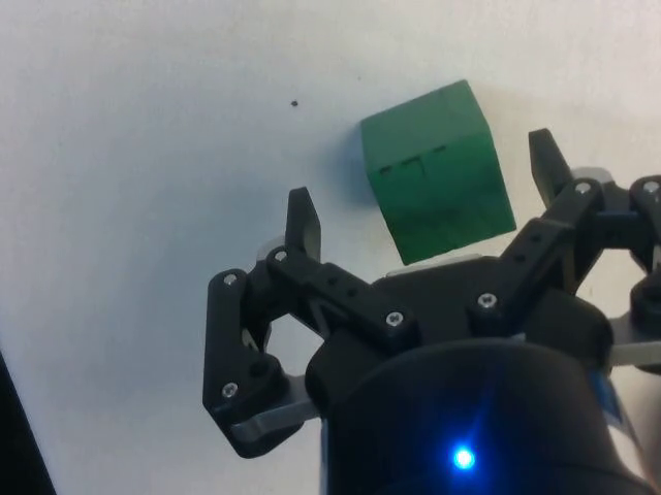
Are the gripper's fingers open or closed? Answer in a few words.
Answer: They are open.
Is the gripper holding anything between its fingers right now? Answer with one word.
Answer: No
Depth of the surface at (x=273, y=50) from the viewer?
Answer: 0.264 meters
the depth at the green block at (x=439, y=185)?
Answer: 0.232 meters
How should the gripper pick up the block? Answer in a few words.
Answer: Align with opposite sides, then squeeze.
Which is closer to the camera if you compare the surface at (x=438, y=166) and the surface at (x=378, y=237)?
Answer: the surface at (x=438, y=166)
